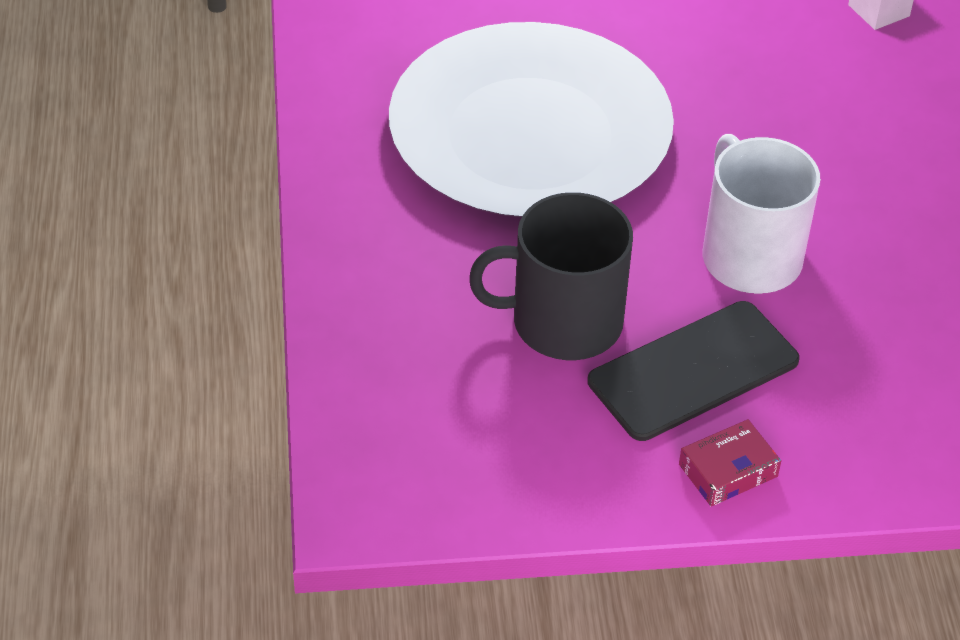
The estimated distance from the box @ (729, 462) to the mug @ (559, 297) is 18cm.
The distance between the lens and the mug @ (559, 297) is 153cm.
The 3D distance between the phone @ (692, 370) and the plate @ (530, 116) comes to 32cm.
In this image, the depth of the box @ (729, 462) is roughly 149cm.
